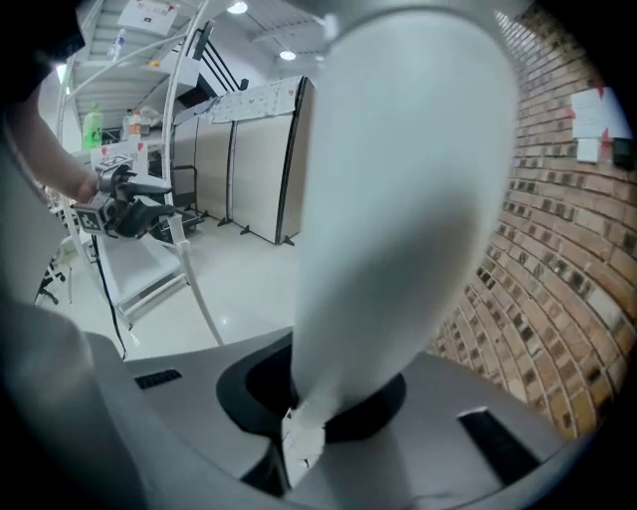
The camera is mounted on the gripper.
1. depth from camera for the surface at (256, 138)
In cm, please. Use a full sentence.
The distance from the camera to the surface at (256, 138) is 135 cm.
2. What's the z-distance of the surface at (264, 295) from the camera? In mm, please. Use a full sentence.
From the lens, the surface at (264, 295) is about 1116 mm away.
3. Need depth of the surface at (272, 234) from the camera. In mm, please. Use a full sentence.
Relative to the camera, the surface at (272, 234) sits at a depth of 1730 mm.
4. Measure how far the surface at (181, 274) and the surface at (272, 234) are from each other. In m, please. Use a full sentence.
The actual distance between the surface at (181, 274) and the surface at (272, 234) is close to 1.03 m.
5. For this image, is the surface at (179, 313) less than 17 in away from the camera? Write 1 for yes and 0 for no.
0
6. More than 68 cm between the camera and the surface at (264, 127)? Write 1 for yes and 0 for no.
1
